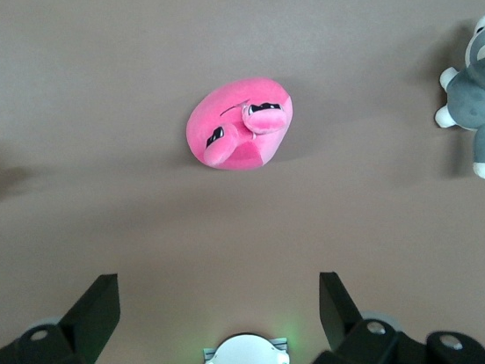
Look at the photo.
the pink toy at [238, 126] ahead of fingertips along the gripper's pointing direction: 12.8 in
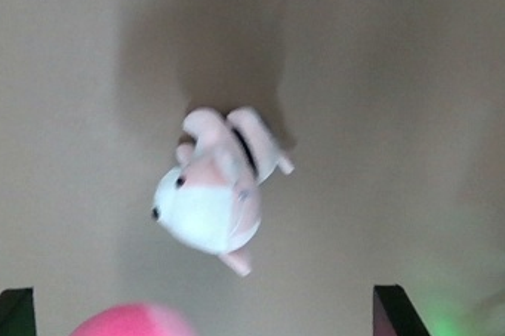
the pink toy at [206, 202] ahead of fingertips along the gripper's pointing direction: 16.4 in
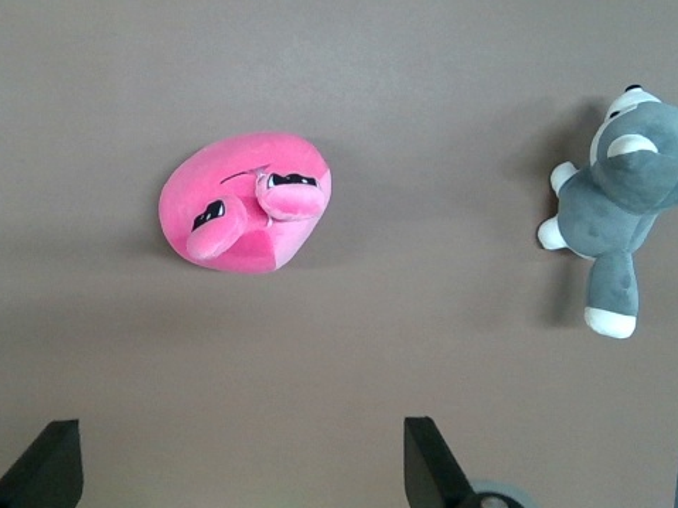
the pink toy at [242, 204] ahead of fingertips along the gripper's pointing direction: 13.0 in
